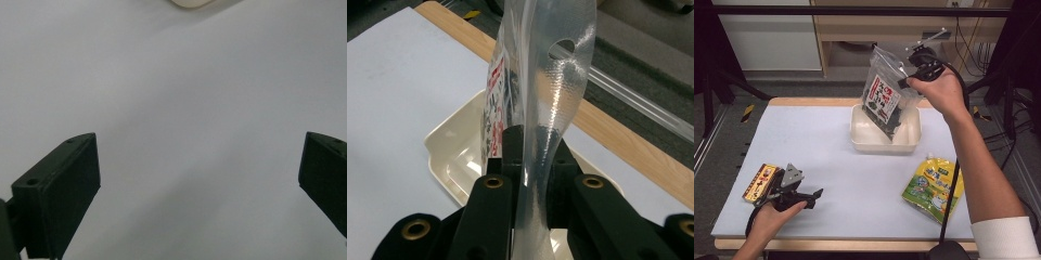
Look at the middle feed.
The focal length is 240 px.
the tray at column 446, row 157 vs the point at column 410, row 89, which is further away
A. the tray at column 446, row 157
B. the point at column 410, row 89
B
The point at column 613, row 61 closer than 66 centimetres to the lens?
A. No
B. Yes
A
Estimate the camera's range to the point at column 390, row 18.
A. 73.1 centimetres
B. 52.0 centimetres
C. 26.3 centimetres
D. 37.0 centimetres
B
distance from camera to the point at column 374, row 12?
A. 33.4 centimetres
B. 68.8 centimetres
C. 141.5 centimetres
C
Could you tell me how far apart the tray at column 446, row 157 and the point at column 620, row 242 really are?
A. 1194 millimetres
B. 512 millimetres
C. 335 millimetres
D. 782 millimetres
C
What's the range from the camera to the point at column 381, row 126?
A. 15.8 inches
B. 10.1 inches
A
